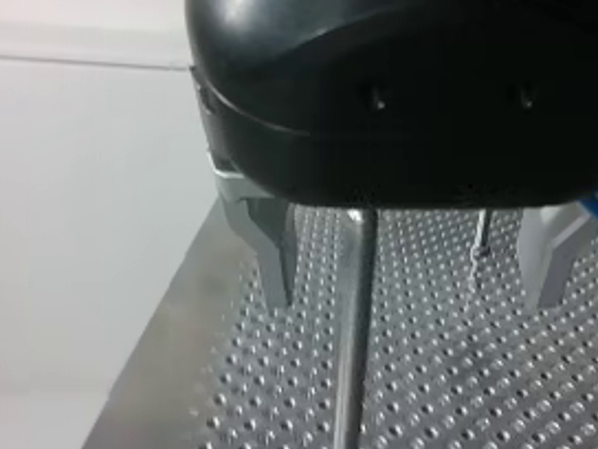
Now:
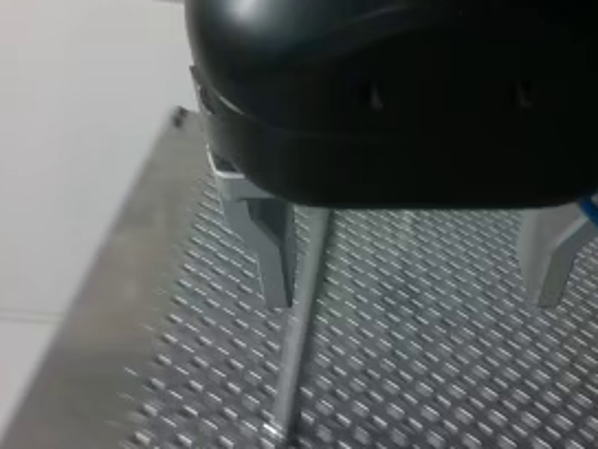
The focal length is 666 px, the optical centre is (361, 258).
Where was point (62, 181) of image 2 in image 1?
[139, 248]
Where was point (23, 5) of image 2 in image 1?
[99, 84]
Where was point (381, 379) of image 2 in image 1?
[446, 440]
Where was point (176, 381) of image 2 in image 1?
[229, 446]
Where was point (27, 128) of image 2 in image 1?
[106, 199]
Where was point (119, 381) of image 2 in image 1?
[169, 447]
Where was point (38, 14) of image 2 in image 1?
[113, 91]
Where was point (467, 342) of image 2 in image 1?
[541, 396]
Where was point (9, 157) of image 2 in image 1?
[90, 227]
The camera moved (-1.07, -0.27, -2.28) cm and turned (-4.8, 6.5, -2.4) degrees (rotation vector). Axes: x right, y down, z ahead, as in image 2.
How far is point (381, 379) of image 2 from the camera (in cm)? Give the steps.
Same point in image 1: (446, 440)
Lens distortion: small
Without the rotation = (446, 440) rotated by (4.8, -6.5, 2.4) degrees = (363, 382)
Disparity in x = 363 - 381 = -18 px
Pixels from centre = 363 - 361 = 2 px
Depth = (focal length × move right - pixels from centre × move ahead) / disparity = (666 × (-1.07) - 2 × (-2.28)) / (-18) = (-712.62 - (-4.56)) / (-18) = -708.06 / (-18) = 39.3 cm
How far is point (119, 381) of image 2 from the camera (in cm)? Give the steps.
Same point in image 1: (169, 447)
Lens distortion: small
Without the rotation = (169, 447) rotated by (4.8, -6.5, 2.4) degrees = (82, 384)
Disparity in x = 82 - 119 = -37 px
Pixels from centre = 82 - 361 = -279 px
Depth = (focal length × move right - pixels from centre × move ahead) / disparity = (666 × (-1.07) - (-279) × (-2.28)) / (-37) = (-712.62 - 636.12) / (-37) = -1348.74 / (-37) = 36.5 cm
